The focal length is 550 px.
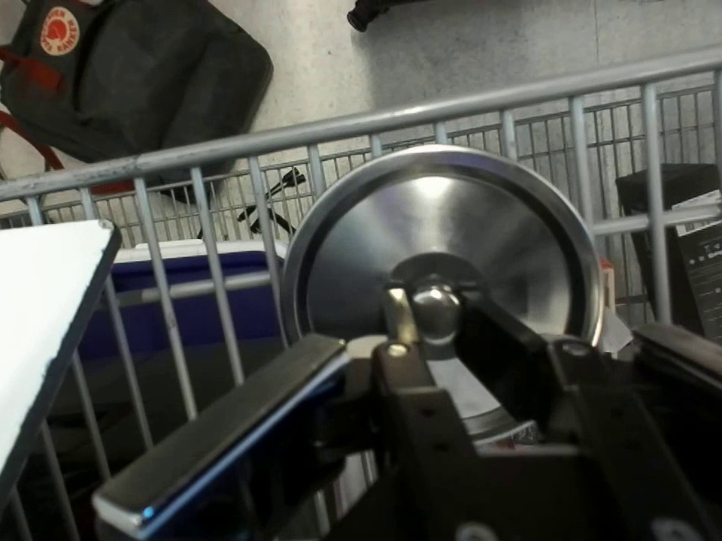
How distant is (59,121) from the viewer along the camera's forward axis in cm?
76.6

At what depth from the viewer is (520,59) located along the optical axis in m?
0.803

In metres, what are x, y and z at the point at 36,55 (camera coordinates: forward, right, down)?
(0.770, -0.459, -0.304)

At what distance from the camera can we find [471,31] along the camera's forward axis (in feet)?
2.635

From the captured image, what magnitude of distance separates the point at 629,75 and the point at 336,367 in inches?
5.03

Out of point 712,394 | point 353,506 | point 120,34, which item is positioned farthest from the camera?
point 120,34

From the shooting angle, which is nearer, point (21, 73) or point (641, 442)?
point (641, 442)

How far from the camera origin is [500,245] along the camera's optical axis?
0.598ft

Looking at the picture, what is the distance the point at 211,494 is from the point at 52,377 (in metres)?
0.084

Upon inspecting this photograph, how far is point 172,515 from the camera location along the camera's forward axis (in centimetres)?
7.9

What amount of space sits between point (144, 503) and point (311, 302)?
0.359 ft

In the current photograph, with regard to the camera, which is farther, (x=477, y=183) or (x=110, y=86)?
(x=110, y=86)

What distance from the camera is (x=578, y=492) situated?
85 millimetres

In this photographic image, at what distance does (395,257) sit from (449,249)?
0.059 ft

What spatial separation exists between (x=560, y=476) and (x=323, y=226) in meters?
0.110

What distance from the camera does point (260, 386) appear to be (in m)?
0.110

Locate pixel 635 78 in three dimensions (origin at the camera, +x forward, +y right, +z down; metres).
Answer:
(0.169, 0.083, -0.058)

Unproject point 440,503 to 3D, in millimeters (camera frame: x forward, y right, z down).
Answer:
(72, 10, 30)

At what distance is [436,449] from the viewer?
3.36 inches

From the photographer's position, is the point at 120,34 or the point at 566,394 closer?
the point at 566,394

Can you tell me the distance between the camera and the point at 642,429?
9.2 cm

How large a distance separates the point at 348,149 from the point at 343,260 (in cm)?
65.9

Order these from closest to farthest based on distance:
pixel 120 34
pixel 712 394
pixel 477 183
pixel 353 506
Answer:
1. pixel 353 506
2. pixel 712 394
3. pixel 477 183
4. pixel 120 34
